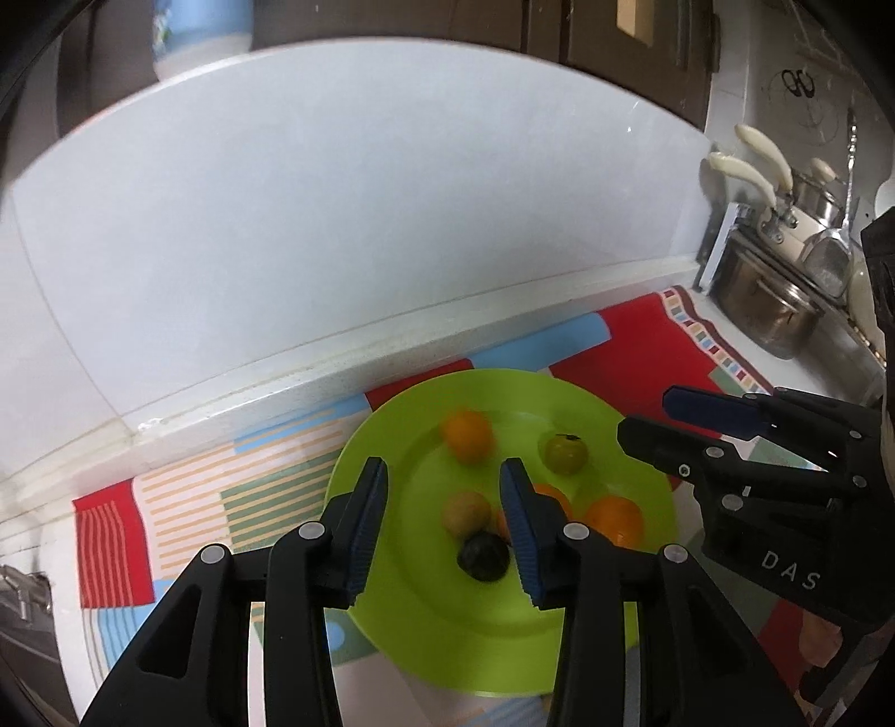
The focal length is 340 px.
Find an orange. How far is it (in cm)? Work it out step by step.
Location: (468, 434)
Endpoints: (456, 410), (482, 462)
Apparent span = √((482 − 456)² + (462 − 410)²) = 58 px
Real span ≈ 3.8 cm
Distance from the camera = focal length × real span / apparent span = 340 × 3.8 / 58 = 22.3 cm
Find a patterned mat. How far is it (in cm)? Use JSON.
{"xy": [184, 504], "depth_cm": 18.1}
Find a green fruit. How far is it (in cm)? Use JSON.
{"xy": [563, 452], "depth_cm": 20.3}
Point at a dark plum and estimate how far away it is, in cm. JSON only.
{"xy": [484, 557], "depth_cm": 15.8}
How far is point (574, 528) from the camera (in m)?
0.077
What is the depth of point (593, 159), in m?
0.217
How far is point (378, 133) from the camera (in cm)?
14.7
